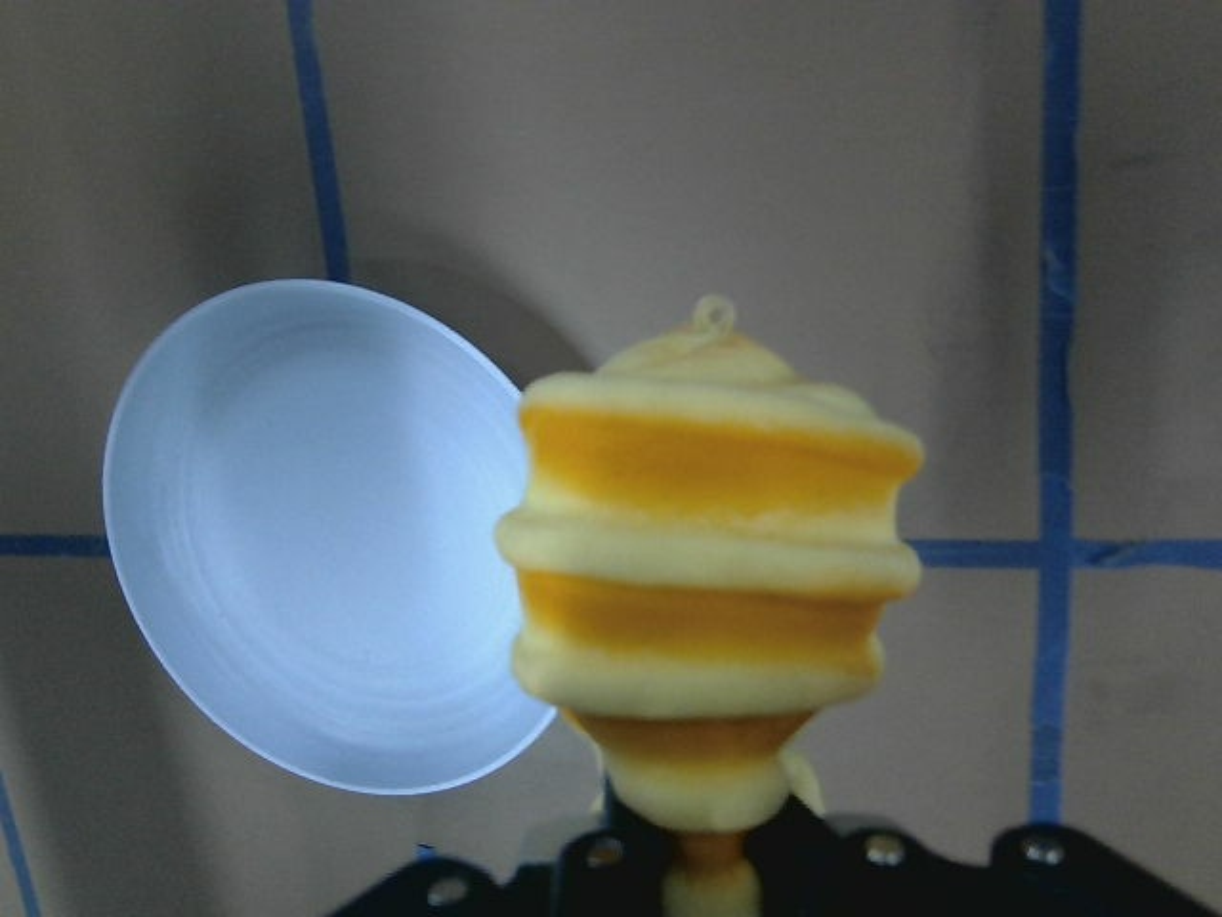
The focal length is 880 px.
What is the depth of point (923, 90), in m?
0.255
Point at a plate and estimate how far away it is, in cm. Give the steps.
Location: (306, 533)
Opposite edges: (291, 279), (348, 789)
Span in pixels = sqrt((348 - 291)^2 + (789 - 279)^2) = 513 px
Real span: about 19.6 cm
Distance = focal length * real span / span in pixels = 880 * 19.6 / 513 = 33.6 cm
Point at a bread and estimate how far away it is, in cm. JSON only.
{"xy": [707, 574], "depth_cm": 10.7}
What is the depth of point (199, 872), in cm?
40.5
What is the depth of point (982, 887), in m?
0.104
